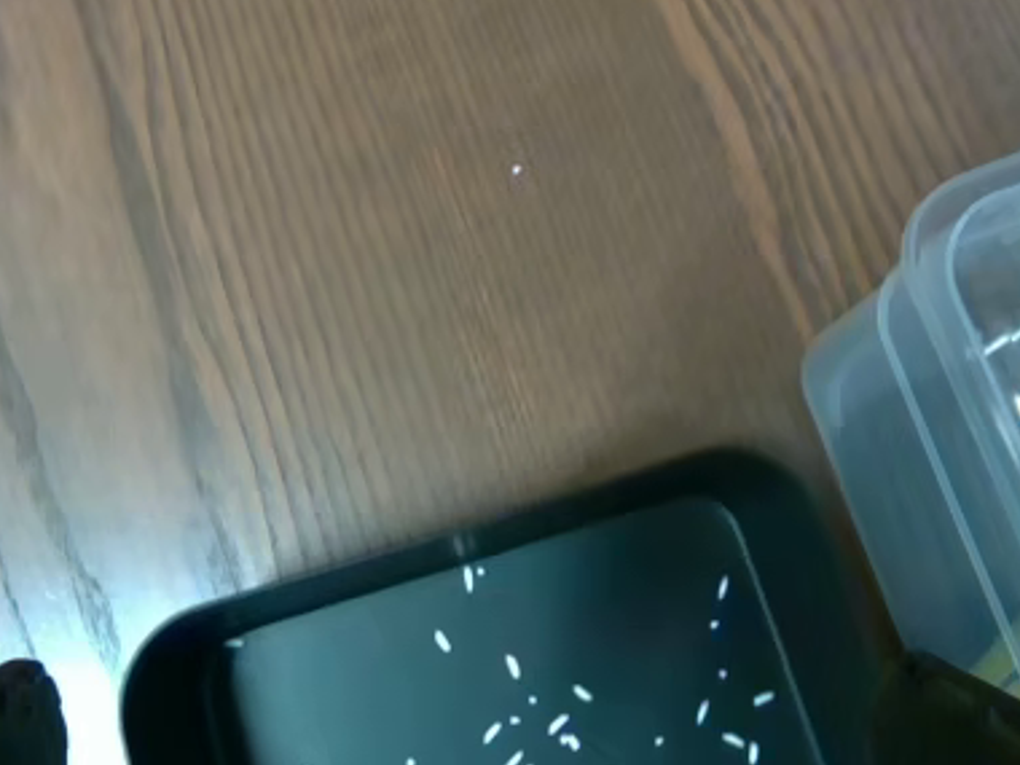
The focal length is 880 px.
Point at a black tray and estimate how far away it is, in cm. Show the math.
Position in the image: (301, 677)
Endpoints: (132, 666), (881, 662)
Size in the image = √((881 - 132)² + (666 - 662)²) = 749 px
Real size ≈ 20.5 cm
Distance from the camera = focal length · real size / size in the image = 880 · 20.5 / 749 = 24.1 cm
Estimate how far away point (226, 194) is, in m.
0.287
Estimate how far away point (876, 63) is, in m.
0.295
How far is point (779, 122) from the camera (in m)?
0.291
